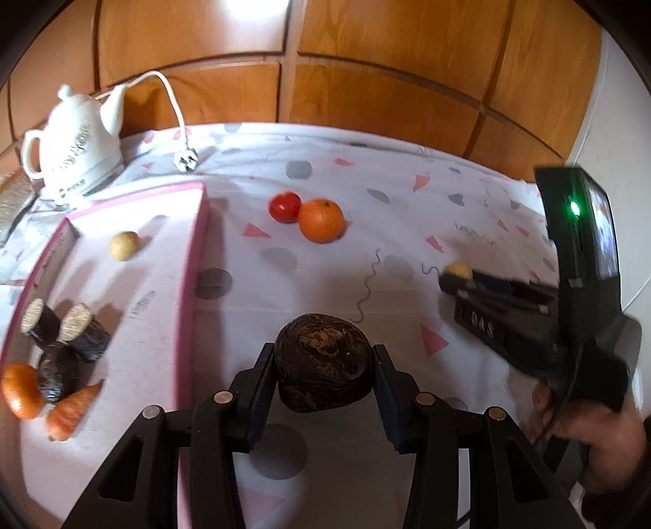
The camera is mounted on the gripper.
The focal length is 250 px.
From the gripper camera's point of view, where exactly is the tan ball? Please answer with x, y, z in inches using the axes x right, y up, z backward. (-6.5, 1.2, -6.2)
